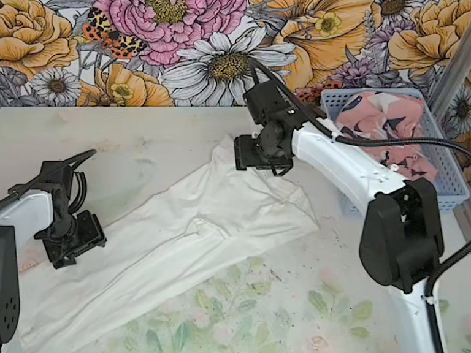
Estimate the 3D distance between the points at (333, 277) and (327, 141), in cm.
38.1
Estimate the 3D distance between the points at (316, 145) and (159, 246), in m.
0.429
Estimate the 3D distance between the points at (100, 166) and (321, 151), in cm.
61.7
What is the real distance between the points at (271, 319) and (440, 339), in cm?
31.8
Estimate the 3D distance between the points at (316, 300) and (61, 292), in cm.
49.9
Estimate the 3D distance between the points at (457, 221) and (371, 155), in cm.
23.0
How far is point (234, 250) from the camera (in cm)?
97.3
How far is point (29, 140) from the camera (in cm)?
117.7
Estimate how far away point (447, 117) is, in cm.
123.8
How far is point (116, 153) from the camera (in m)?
1.159
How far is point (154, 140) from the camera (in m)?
1.184
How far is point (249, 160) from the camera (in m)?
0.901
